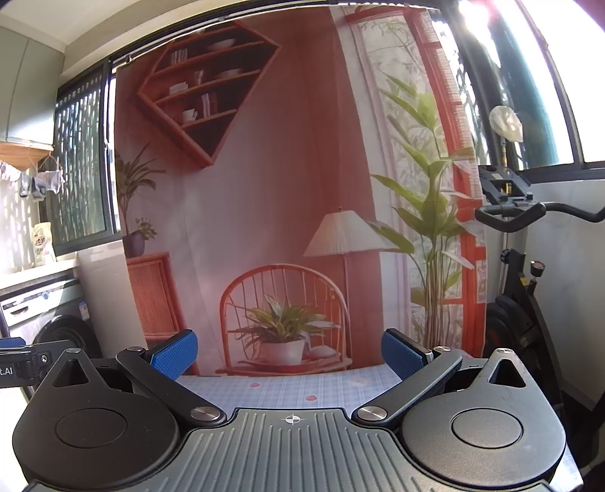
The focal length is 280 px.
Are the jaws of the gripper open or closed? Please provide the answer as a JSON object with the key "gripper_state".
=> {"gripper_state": "open"}
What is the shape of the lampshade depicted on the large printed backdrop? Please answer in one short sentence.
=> The lampshade is shaped like a cone with its top cut off.
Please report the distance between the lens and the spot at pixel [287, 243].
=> around 813mm
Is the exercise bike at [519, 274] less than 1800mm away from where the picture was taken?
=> yes
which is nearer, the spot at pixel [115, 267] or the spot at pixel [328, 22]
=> the spot at pixel [328, 22]
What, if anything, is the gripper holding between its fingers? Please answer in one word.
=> Nothing
